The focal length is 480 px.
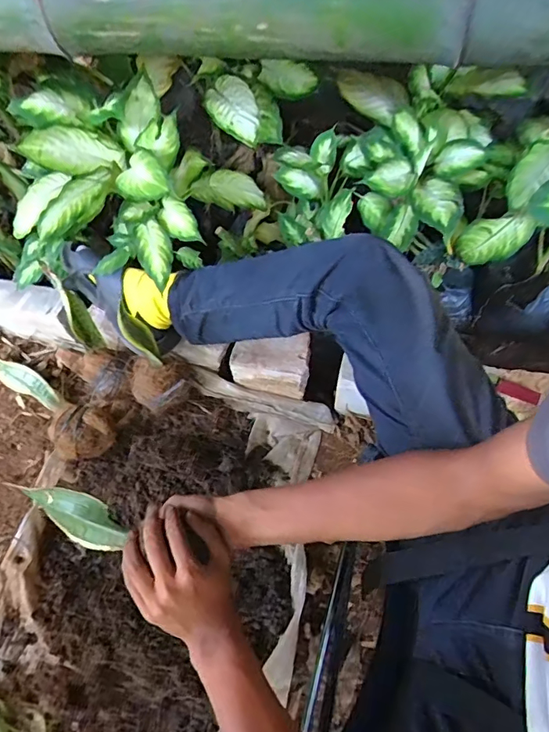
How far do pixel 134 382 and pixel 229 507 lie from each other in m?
0.440

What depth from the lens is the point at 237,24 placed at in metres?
0.376

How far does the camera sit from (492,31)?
33.8 cm

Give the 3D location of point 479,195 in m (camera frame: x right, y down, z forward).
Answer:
(0.376, -0.313, 0.874)

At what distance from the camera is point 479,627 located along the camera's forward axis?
0.435m

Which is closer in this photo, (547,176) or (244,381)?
(547,176)

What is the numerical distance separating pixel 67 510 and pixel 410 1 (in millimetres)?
608

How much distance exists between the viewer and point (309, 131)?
4.396 ft

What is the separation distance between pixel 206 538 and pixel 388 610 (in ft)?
0.680

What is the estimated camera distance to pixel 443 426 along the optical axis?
529mm

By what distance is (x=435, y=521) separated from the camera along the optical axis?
0.471 meters

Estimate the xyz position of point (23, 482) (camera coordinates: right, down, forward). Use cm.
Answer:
(-48.7, 22.5, 92.5)

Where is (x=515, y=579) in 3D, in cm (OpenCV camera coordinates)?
(22.8, 20.1, 45.1)

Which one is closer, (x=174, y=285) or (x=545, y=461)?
(x=545, y=461)

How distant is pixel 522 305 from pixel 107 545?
77.6 centimetres

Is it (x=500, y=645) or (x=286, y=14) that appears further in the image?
(x=500, y=645)

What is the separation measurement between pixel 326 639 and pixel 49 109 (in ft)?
3.037

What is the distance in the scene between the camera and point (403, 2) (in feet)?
1.116

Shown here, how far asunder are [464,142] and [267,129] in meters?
0.322

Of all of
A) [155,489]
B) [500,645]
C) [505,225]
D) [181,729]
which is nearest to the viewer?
[500,645]

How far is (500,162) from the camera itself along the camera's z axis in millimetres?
746

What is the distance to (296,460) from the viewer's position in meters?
0.898

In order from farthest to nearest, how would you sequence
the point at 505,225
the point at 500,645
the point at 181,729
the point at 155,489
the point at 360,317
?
the point at 155,489
the point at 505,225
the point at 181,729
the point at 360,317
the point at 500,645
